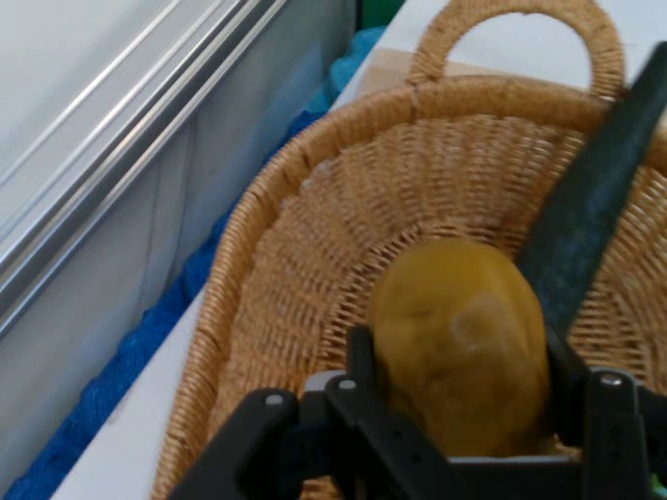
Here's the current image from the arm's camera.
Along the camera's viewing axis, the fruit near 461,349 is 5.8 inches out.
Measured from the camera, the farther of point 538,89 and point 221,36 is point 221,36.
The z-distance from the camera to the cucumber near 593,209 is 11.4 inches.
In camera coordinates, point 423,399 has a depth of 6.0 inches.
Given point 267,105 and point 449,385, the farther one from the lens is point 267,105.
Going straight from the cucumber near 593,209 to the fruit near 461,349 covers 6.8 inches.
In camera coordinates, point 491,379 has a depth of 5.8 inches.
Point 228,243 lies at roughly 11.8 inches from the camera.
